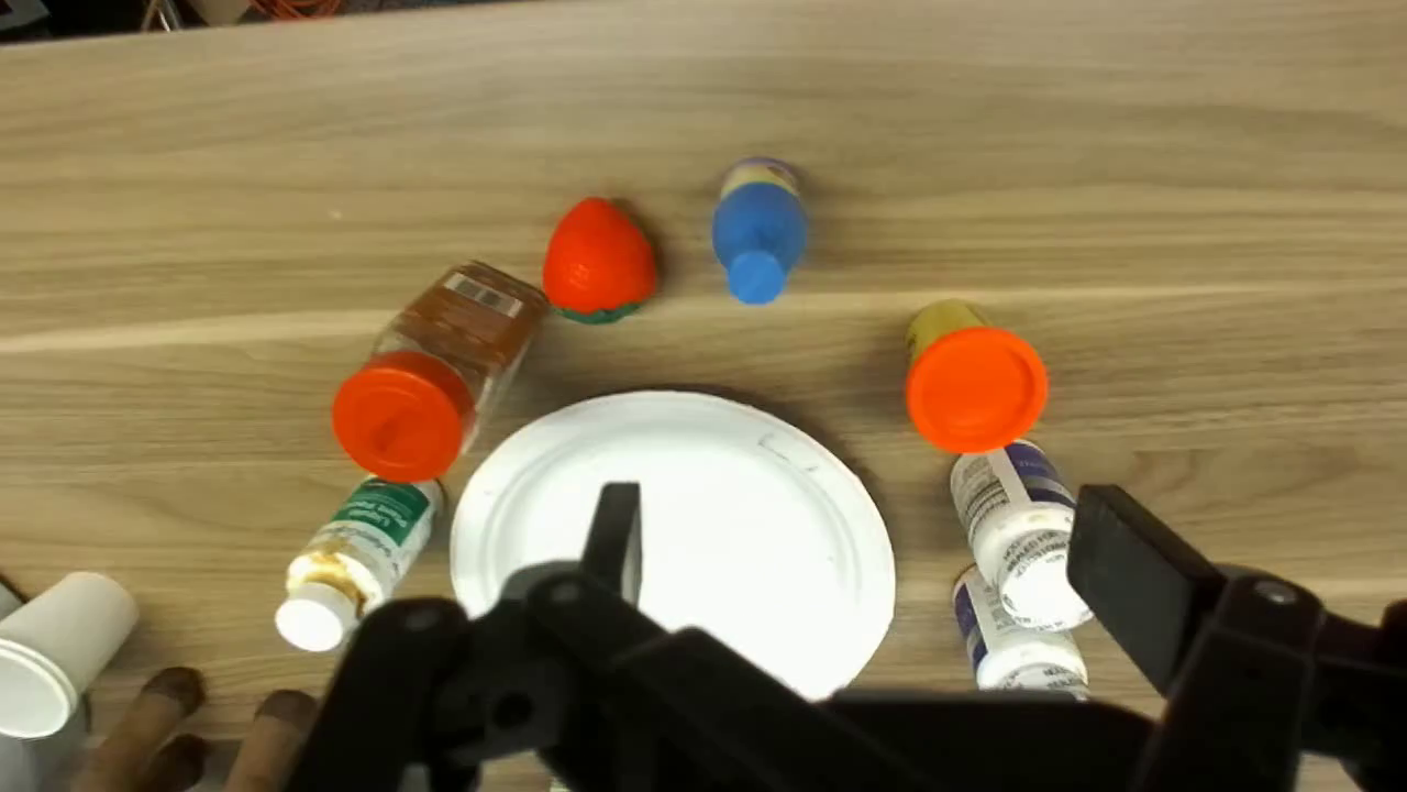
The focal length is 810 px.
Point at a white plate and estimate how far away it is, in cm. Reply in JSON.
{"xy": [770, 557], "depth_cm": 40.8}
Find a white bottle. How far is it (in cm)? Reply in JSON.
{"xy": [349, 568], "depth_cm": 33.3}
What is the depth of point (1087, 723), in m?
0.092
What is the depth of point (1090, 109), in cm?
30.6
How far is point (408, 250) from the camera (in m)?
0.350
